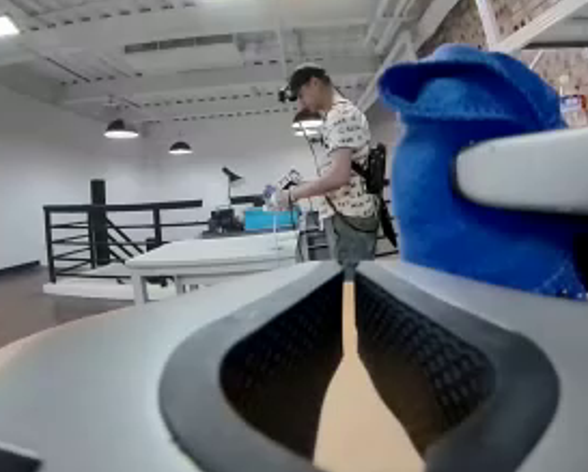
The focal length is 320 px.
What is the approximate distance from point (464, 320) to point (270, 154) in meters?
4.45

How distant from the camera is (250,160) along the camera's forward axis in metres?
4.41

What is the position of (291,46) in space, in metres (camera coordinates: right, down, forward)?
(-0.065, -2.106, 3.239)

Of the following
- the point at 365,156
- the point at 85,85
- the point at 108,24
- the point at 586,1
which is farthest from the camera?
the point at 85,85

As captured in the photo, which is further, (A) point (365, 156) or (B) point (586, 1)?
(A) point (365, 156)

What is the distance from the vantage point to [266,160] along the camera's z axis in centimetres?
439.0

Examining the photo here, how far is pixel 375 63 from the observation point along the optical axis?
11.680 ft

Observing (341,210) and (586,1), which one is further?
(341,210)

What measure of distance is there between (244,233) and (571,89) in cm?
210.7

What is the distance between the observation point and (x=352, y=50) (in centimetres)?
344.8

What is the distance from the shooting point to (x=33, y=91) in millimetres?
3337

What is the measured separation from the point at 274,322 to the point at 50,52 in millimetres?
4016

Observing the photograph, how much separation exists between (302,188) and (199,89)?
10.166 ft

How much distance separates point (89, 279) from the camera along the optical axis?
10.627 feet

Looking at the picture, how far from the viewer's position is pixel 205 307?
0.302 feet

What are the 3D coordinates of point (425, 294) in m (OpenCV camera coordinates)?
(0.035, 0.017, 0.089)

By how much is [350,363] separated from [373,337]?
1.690ft

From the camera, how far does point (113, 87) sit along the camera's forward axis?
3.80 m

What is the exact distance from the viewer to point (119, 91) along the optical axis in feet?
12.51

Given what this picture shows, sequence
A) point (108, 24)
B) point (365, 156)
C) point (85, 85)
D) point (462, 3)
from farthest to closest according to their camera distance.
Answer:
1. point (85, 85)
2. point (108, 24)
3. point (462, 3)
4. point (365, 156)

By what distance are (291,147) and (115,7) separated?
8.979ft

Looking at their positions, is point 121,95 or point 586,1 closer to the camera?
point 586,1

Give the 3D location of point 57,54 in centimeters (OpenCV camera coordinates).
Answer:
(-284.7, -181.0, 298.1)
